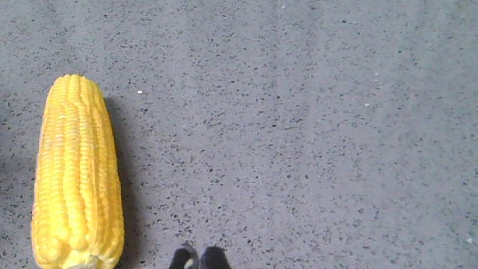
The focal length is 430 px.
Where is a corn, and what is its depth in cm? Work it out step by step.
Position in the image: (78, 230)
Endpoints: (35, 181), (117, 177)
Apparent span = sqrt((117 - 35)**2 + (181 - 177)**2) = 82 px
True span ~ 4.7 cm
Distance from the camera = focal length * true span / apparent span = 430 * 4.7 / 82 = 24.6 cm
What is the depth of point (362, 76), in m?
0.346
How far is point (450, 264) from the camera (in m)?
0.242
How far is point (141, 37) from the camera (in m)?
0.413
